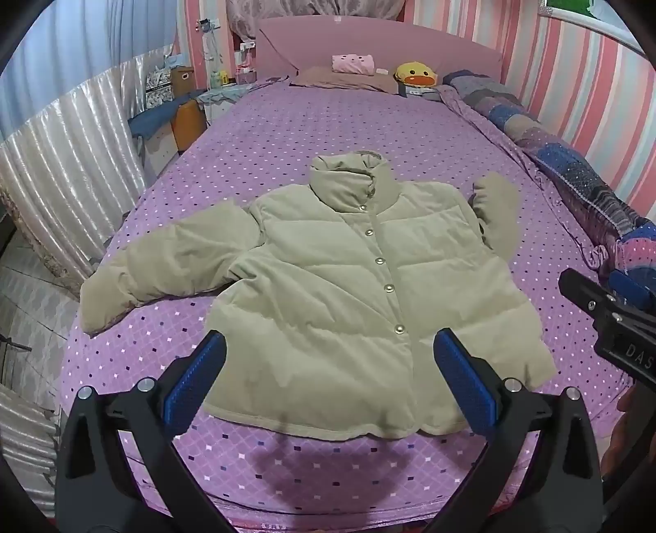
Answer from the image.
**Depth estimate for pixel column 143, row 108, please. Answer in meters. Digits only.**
1.44

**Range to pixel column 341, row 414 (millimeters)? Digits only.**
263

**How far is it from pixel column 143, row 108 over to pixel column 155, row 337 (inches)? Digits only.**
90

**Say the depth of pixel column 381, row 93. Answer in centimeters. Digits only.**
137

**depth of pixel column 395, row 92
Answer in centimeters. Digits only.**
141

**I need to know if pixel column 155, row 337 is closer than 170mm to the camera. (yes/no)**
no

